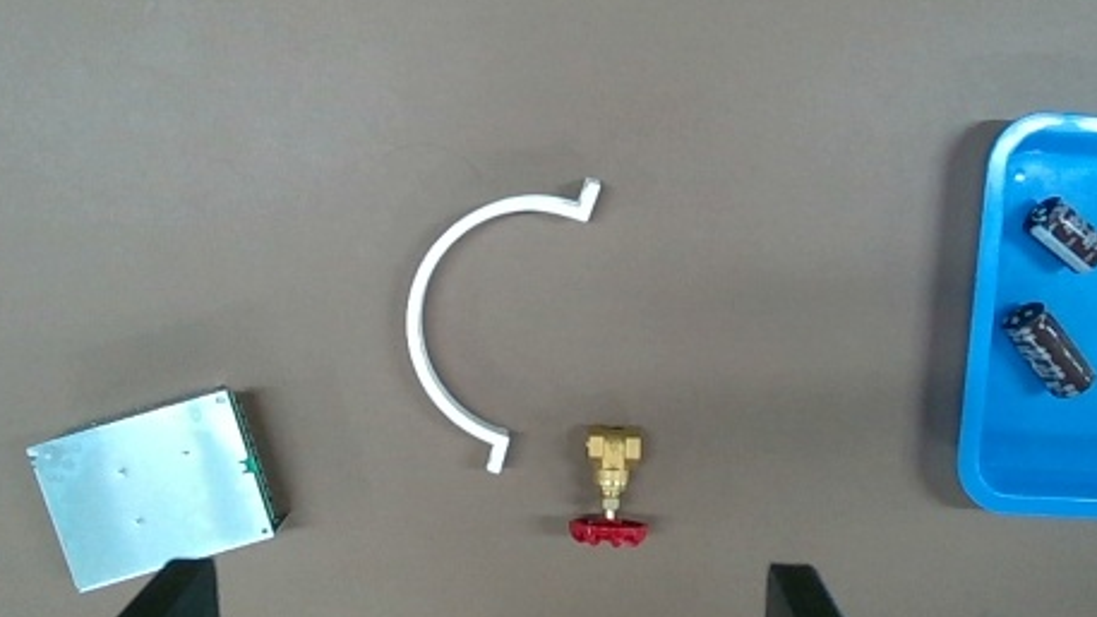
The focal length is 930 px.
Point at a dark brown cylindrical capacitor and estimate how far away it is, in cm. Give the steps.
Pixel: (1035, 334)
Opposite edges: (1015, 309), (1083, 393)
Size in pixels = √((1083 - 1015)² + (393 - 309)²) = 108 px
True size ≈ 7.0 cm
Distance from the camera = focal length · true size / size in pixels = 930 · 7.0 / 108 = 60.3 cm
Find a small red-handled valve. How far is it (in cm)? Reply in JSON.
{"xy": [594, 529], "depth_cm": 59.5}
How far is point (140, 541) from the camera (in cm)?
57.9
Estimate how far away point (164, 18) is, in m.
0.591
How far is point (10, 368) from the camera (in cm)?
60.4
